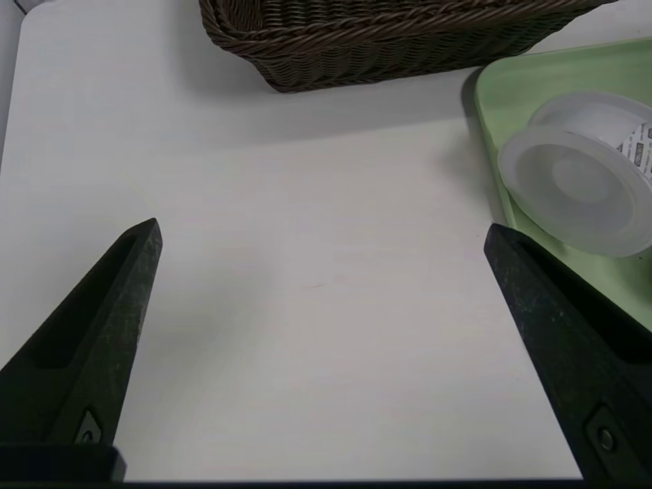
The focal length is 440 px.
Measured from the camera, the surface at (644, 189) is 10 in away.
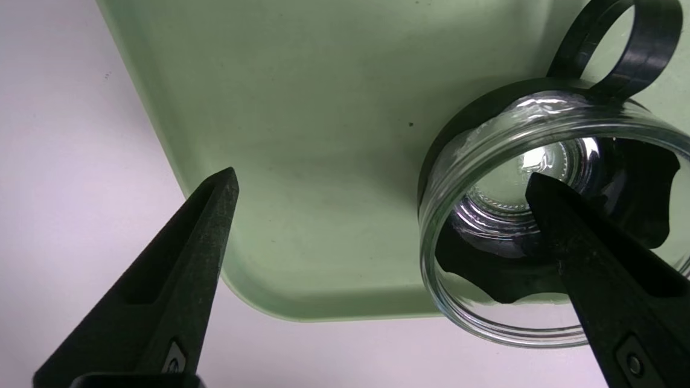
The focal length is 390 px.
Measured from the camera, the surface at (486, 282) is 5 in away.
